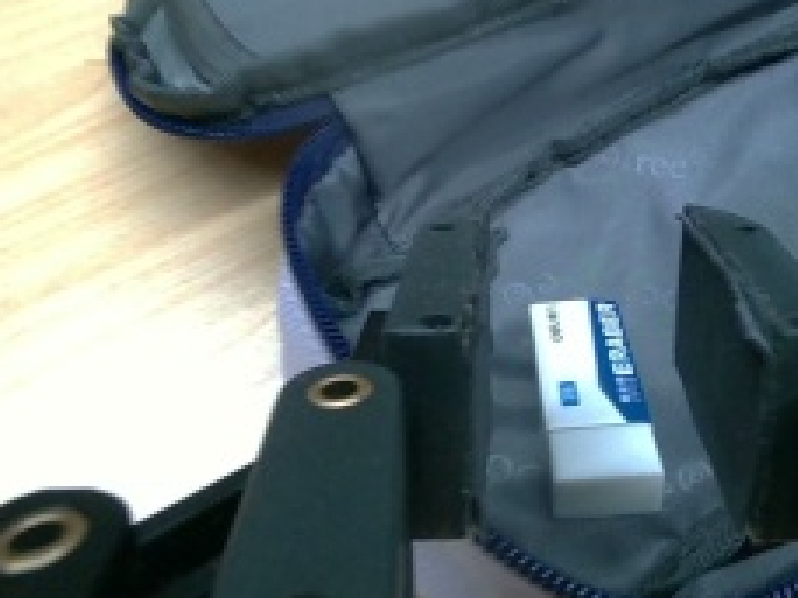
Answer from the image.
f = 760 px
Hey, how wide's the white eraser located at [596, 410], in cm? Just the number.
1.9
Give me the longest visible dimension of the white eraser located at [596, 410]. I need it in cm. Just the number.
4.1
